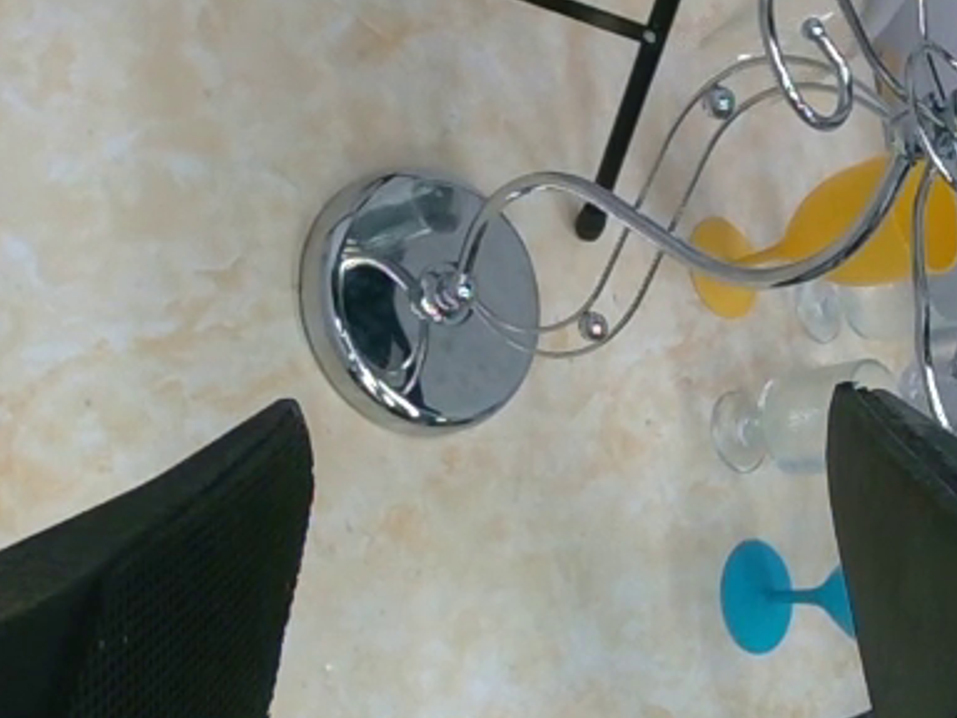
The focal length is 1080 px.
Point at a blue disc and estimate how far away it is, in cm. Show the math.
Pixel: (753, 577)
Endpoints: (756, 542), (756, 651)
Apparent size = 651 − 542 = 109 px
True size ≈ 7.2 cm
Distance from the camera = focal length × true size ÷ apparent size = 1080 × 7.2 ÷ 109 = 71.3 cm
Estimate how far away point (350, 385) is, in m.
0.543
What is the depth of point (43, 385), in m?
0.455
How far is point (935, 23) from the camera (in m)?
1.035
